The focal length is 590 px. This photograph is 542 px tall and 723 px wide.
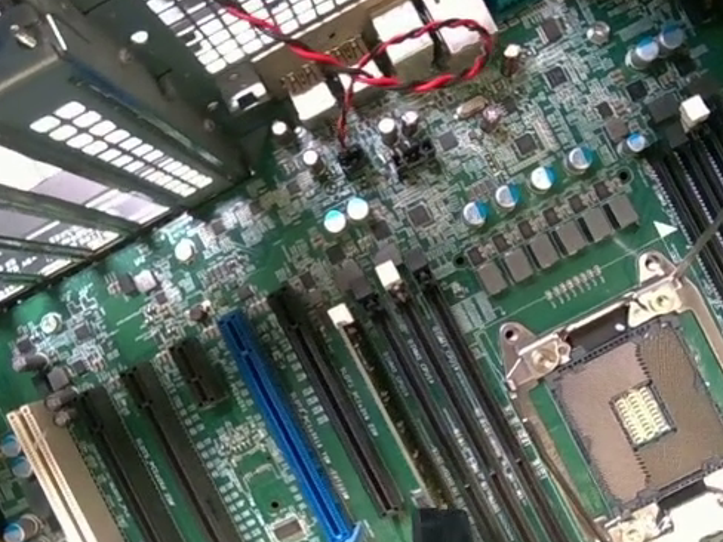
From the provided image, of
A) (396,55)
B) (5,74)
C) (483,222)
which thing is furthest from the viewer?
(483,222)

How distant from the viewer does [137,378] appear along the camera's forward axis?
0.693 ft

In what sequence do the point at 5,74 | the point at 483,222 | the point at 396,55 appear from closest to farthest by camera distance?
the point at 5,74, the point at 396,55, the point at 483,222

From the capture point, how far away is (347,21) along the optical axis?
7.47 inches

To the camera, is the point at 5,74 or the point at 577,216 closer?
the point at 5,74

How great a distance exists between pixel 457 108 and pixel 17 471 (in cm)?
21.0

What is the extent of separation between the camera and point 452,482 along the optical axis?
0.675 feet

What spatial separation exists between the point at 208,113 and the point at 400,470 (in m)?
0.142

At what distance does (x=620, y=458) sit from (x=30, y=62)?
20.6 centimetres

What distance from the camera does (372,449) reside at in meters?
0.207

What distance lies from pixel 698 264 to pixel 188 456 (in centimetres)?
20.0

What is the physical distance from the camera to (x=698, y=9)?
0.207 metres

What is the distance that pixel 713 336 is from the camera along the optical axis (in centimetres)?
19.9

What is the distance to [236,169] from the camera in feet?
0.701

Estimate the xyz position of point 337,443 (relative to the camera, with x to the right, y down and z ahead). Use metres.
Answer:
(-0.009, 0.064, 0.213)

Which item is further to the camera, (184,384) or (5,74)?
(184,384)

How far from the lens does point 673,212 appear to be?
20.4 cm

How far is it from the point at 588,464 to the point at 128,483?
16.8 centimetres

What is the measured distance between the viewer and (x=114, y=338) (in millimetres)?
224

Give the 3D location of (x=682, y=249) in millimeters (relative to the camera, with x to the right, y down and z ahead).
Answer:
(115, -8, 203)

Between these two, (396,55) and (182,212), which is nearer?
(396,55)

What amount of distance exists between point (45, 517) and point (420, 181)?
0.190 metres

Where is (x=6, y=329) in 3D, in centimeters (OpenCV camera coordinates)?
(-13.6, 2.3, 22.8)
